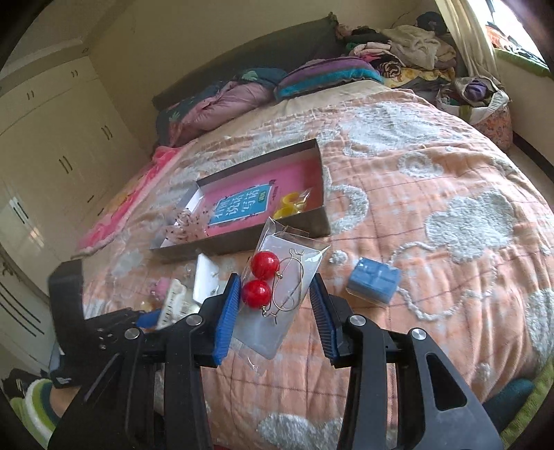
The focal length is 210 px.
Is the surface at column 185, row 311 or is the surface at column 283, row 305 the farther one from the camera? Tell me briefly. The surface at column 185, row 311 is more distant.
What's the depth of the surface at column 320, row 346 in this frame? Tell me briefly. It's roughly 6.4 inches from the lens.
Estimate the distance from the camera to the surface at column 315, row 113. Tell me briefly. Around 25.3 inches.
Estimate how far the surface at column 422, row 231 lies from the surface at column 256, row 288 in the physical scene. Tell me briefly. My estimate is 7.5 inches.
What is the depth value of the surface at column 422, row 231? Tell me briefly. 7.6 inches, roughly.
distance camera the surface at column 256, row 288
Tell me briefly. Around 4.6 inches.
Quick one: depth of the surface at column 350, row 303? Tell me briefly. 7.0 inches, roughly.
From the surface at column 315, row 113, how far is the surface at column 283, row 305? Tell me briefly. They're about 27.3 inches apart.
